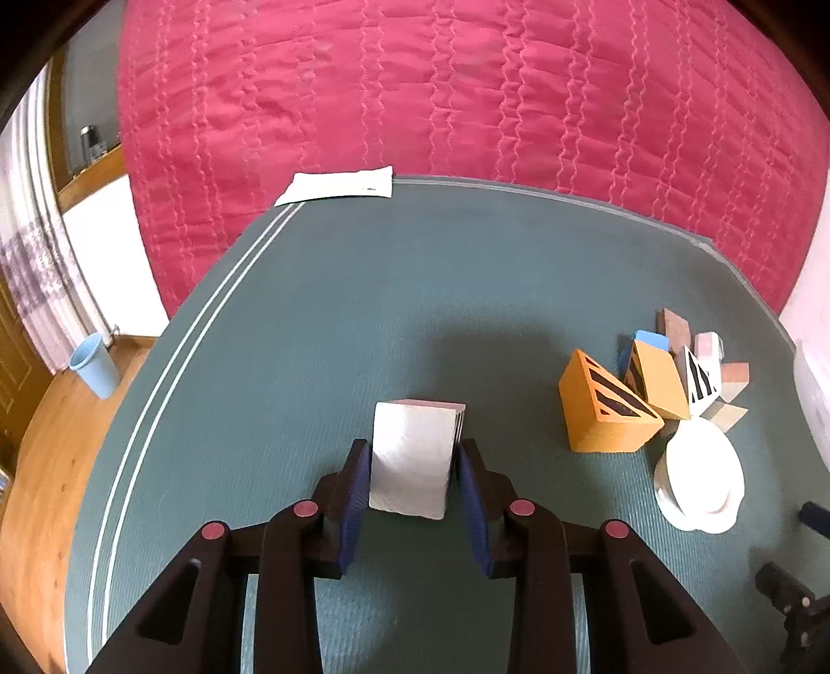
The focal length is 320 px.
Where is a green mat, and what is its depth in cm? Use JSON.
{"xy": [363, 311], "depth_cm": 20.3}
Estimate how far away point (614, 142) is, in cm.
34.2
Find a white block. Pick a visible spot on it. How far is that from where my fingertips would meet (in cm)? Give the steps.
Where the fingertips would meet: at (416, 447), depth ≈ 13.1 cm
White block: at (415, 436), depth ≈ 10.7 cm
Forward = object depth - fingertip depth = 10.7 - 13.1 = -2.4 cm
Right of the fingertips ≈ 0.0 cm
Down from the fingertips ≈ -1.0 cm
Total distance = √(forward² + right² + down²) = √((-2.4)² + 0.0² + (-1.0)²) = 2.6 cm
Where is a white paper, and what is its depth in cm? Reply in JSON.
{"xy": [337, 187], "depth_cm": 35.9}
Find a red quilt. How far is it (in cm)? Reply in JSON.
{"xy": [467, 94], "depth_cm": 32.8}
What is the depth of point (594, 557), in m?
0.06
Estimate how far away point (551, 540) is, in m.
0.06
